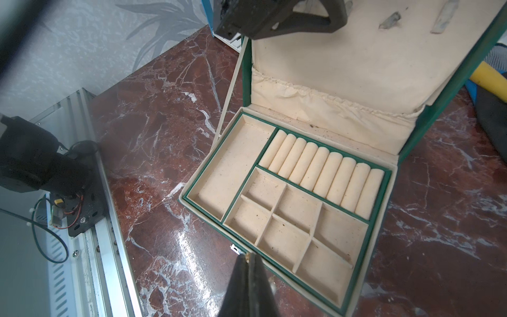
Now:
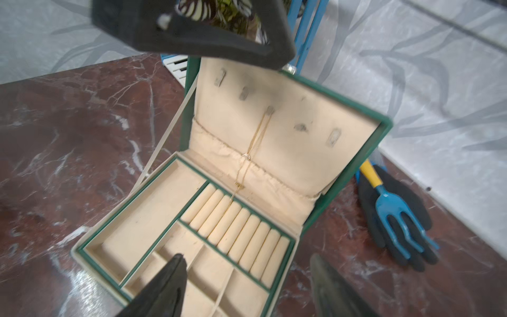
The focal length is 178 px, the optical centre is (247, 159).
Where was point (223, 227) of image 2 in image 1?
[302, 167]
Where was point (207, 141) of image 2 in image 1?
[269, 87]
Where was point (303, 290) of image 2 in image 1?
[405, 228]
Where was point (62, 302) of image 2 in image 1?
[180, 235]
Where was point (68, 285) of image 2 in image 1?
[181, 224]
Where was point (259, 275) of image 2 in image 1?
[353, 208]
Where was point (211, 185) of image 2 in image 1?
[281, 130]
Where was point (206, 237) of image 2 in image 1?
[287, 177]
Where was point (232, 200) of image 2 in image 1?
[306, 141]
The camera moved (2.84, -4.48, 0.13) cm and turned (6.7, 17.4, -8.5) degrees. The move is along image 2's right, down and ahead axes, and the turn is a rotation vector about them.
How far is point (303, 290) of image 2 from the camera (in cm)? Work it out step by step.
In image 1: (405, 228)
Lens distortion: small, but non-square pixels can throw off triangulation
Estimated depth ≈ 26.8 cm
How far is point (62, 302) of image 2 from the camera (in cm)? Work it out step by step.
In image 1: (180, 235)
Lens distortion: small, but non-square pixels can throw off triangulation
Estimated depth ≈ 22.4 cm
